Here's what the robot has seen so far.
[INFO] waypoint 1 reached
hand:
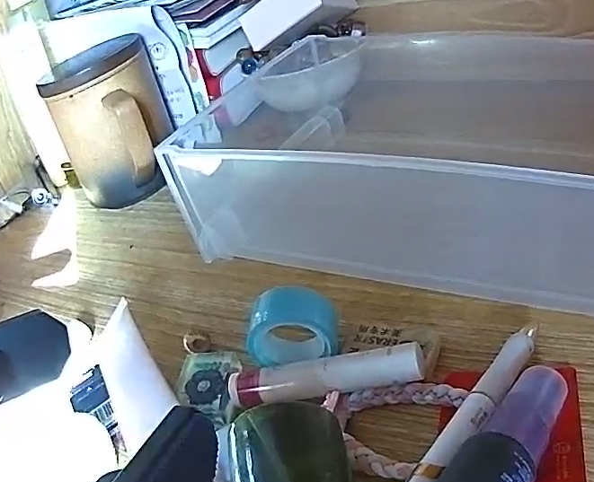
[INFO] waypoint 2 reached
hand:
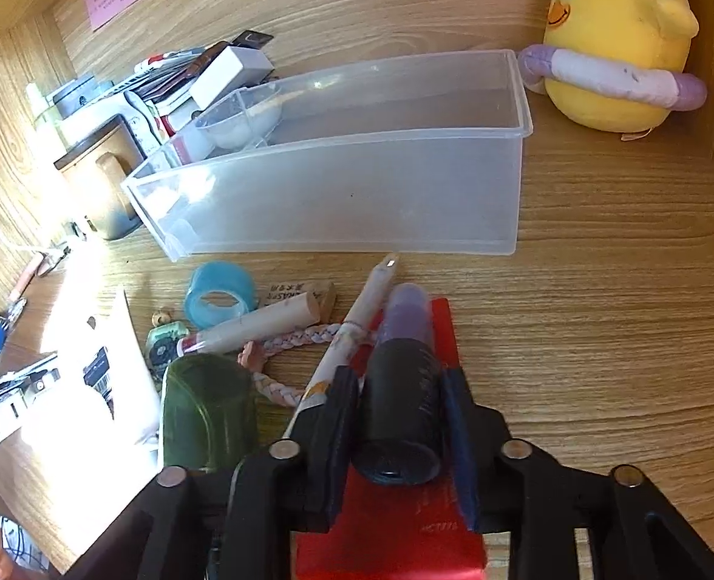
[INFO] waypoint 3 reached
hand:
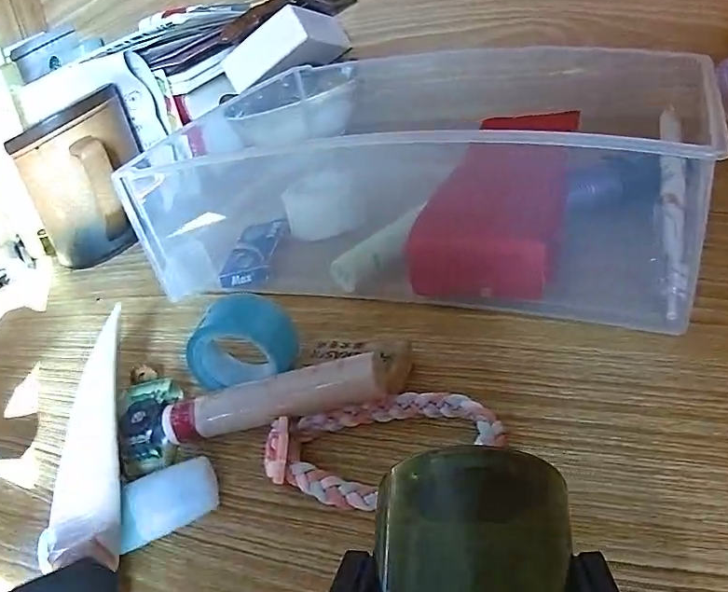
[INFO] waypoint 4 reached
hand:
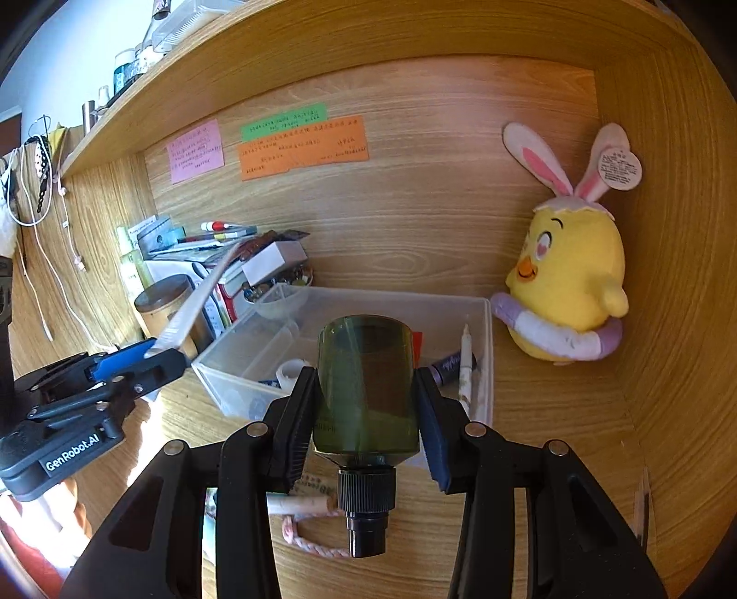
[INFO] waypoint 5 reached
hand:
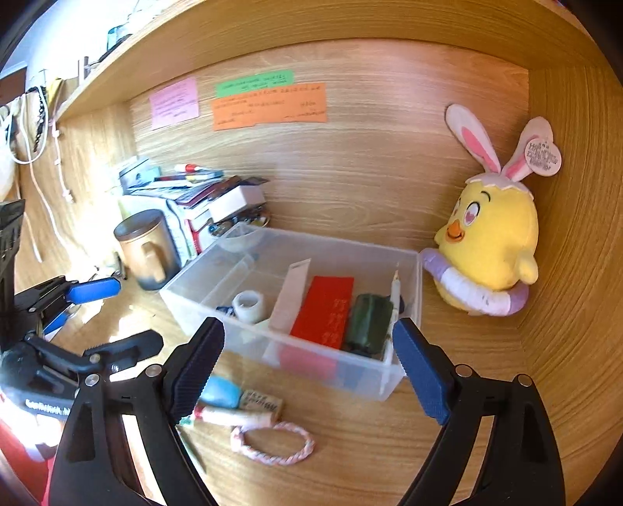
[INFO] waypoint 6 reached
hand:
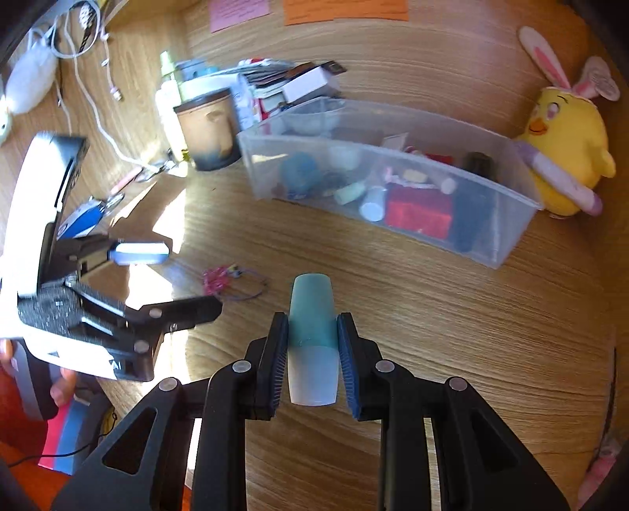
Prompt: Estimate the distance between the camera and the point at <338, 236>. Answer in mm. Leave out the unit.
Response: 206

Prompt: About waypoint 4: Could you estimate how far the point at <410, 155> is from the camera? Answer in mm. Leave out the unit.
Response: 325

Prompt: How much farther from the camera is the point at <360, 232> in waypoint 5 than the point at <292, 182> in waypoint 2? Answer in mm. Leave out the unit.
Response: 218

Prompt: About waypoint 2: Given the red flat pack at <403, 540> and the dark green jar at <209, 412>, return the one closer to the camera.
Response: red flat pack

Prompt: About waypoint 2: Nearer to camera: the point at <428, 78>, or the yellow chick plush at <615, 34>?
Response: yellow chick plush at <615, 34>

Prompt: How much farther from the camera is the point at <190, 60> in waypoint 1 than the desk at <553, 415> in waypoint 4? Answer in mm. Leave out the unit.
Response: 222

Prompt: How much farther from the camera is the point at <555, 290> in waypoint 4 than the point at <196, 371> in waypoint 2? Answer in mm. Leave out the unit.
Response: 81

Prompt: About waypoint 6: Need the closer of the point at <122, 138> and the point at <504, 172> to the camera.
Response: point at <504, 172>

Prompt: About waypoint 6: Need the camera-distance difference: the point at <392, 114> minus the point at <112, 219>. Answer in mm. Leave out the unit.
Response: -40

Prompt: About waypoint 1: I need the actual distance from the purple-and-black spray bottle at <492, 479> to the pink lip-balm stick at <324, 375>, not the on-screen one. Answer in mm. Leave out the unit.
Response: 91

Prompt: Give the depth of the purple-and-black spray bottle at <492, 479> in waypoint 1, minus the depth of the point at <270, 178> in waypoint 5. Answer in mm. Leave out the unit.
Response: -266

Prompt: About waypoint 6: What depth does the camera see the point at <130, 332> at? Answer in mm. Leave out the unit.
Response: 88

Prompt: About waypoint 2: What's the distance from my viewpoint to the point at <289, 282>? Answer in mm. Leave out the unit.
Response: 221

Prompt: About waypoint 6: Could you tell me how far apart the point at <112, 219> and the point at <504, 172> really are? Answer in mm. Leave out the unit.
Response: 544

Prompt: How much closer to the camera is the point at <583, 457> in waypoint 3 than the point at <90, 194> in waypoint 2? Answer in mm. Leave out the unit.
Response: 149

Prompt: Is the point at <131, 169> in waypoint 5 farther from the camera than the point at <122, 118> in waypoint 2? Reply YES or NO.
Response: YES

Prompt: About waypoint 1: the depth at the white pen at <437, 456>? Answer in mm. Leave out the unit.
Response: 165

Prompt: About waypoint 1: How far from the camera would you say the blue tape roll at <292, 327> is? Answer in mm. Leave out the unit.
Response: 233

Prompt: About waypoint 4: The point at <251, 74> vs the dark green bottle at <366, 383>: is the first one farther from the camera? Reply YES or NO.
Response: YES

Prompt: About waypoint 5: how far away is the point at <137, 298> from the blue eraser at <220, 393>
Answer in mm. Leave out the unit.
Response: 264

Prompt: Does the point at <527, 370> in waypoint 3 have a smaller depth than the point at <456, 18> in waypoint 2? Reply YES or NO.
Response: YES

